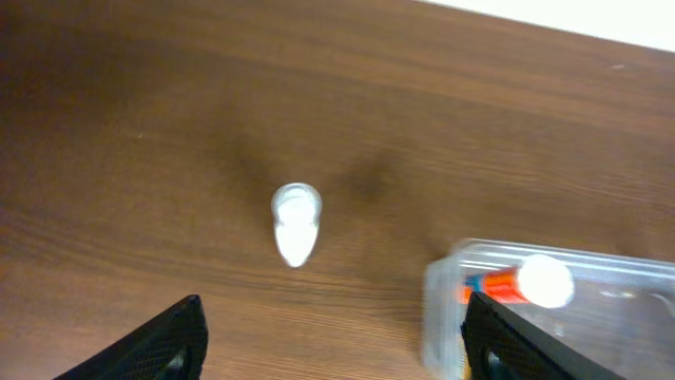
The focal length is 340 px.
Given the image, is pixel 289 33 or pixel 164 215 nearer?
pixel 164 215

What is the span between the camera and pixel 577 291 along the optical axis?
1.242 ft

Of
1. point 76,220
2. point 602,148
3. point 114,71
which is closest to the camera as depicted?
point 76,220

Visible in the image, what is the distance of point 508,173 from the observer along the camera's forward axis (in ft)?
1.355

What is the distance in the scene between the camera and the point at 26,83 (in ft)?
1.272

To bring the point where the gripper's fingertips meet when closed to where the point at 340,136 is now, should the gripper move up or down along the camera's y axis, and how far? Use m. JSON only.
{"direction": "up", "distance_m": 0.098}

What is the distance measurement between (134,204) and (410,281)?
0.997 feet

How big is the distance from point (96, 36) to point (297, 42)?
24.5 cm

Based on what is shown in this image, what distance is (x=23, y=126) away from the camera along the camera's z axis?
0.373 m

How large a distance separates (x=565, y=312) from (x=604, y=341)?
0.161 ft

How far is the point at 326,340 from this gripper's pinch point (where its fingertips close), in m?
0.271

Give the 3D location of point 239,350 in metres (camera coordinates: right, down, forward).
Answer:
(-0.095, 0.155, 0.330)

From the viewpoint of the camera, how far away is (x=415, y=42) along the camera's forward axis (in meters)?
0.457

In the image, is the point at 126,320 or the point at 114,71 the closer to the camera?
the point at 126,320

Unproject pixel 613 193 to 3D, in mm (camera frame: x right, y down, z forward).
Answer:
(340, 4, 419)

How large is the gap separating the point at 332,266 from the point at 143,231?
7.84 inches

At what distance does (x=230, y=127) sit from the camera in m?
0.396

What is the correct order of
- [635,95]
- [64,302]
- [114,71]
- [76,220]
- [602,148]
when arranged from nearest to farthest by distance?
[64,302]
[76,220]
[114,71]
[602,148]
[635,95]

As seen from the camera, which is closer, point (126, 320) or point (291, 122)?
point (126, 320)

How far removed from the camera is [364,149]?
404mm

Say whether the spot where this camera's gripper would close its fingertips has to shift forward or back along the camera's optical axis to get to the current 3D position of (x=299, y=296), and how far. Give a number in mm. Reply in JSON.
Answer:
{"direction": "forward", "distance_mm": 254}

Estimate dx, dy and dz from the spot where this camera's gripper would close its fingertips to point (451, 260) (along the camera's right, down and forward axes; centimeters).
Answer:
(9.4, 2.3, 18.6)

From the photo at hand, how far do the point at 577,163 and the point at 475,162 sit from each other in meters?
0.136

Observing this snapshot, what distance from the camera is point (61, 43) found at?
407 mm

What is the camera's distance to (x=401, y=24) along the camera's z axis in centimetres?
46.4

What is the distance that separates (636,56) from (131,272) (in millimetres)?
708

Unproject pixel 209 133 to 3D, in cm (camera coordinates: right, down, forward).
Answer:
(-14.8, -6.6, 39.1)
